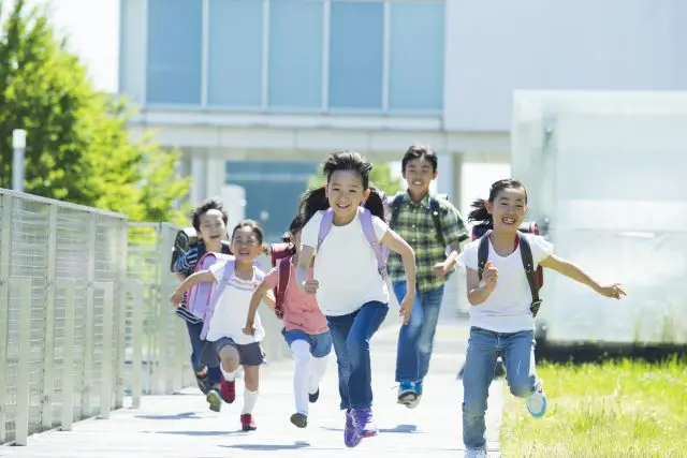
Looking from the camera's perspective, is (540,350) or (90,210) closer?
(90,210)

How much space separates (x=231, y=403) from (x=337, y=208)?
5108 millimetres

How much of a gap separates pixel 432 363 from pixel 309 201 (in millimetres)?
14588

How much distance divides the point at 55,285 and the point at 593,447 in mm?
3904

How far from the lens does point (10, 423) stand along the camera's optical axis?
424 inches

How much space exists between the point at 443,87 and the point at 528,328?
34618mm

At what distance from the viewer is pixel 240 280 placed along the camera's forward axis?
42.4ft

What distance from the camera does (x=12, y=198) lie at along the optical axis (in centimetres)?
1088

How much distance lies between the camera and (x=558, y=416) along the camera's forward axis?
12.6 meters

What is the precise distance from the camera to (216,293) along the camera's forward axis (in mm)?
12953

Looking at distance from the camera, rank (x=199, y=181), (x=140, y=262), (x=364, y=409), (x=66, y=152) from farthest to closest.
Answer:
(x=199, y=181), (x=66, y=152), (x=140, y=262), (x=364, y=409)

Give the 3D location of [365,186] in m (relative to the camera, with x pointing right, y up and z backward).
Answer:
(0.13, 0.24, -9.97)

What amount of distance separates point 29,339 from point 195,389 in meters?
6.84

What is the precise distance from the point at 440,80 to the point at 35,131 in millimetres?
15419

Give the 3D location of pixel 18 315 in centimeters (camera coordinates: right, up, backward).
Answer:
(-201, -54, -1086)

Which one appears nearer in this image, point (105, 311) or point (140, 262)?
point (105, 311)

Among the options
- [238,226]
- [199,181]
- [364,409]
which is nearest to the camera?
[364,409]

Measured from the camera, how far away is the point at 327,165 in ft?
32.4

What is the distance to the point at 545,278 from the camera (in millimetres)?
19375

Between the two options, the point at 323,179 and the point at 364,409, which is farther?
the point at 323,179

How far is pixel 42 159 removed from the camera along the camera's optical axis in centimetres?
3091

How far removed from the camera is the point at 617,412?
12883 millimetres

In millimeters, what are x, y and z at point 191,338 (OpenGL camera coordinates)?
(-1265, -912, -14586)
